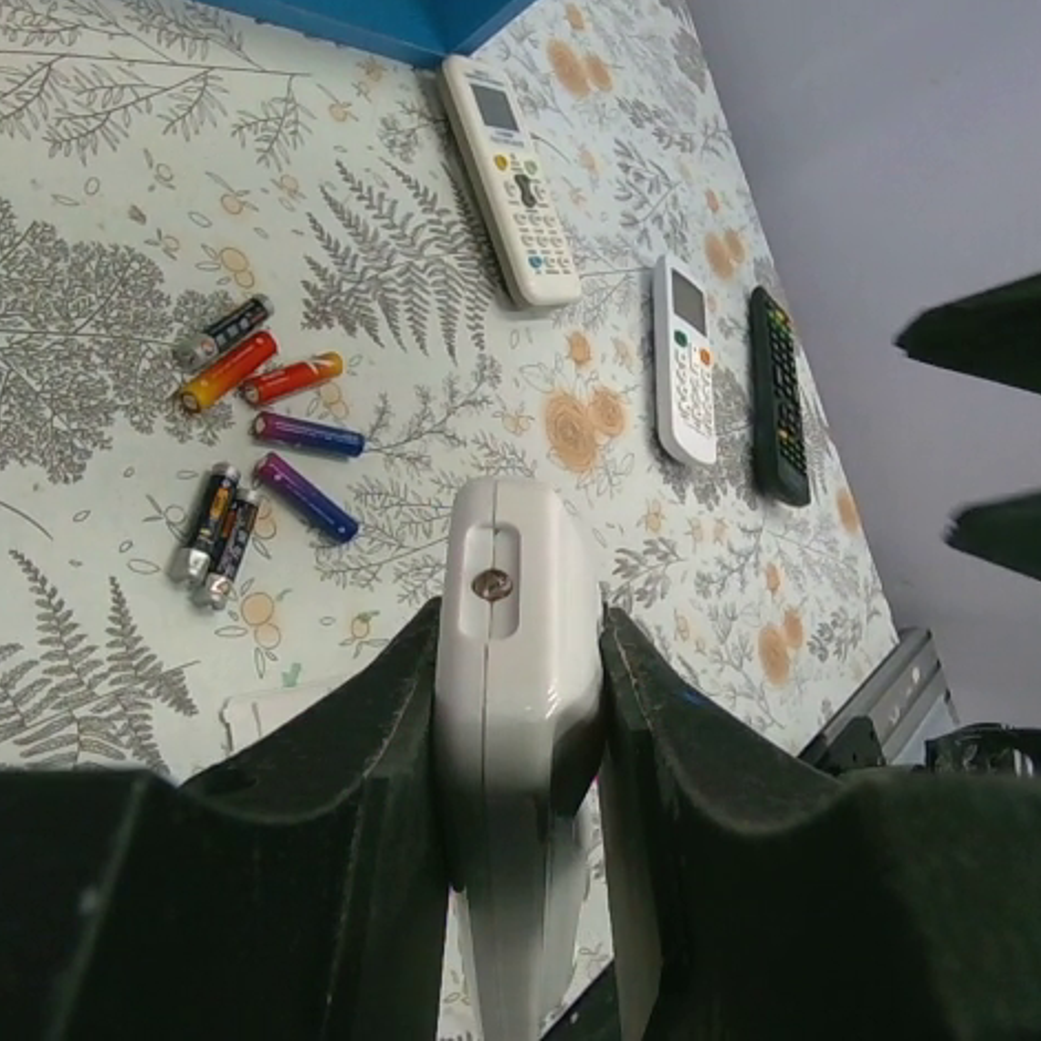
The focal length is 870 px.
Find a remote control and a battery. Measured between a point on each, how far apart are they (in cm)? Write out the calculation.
Remote control: at (493, 140), depth ≈ 43.4 cm
Battery: at (228, 332), depth ≈ 30.3 cm
Gap in the image plane ≈ 15.2 cm
Depth gap = 43.4 − 30.3 = 13.1 cm
Total distance = √(gap in the image plane² + depth gap²) = √(15.2² + 13.1²) = 20.1 cm
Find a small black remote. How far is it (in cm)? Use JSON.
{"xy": [779, 434], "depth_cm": 61.0}
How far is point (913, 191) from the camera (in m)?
0.717
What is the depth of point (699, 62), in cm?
73.9
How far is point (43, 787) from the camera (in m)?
0.034
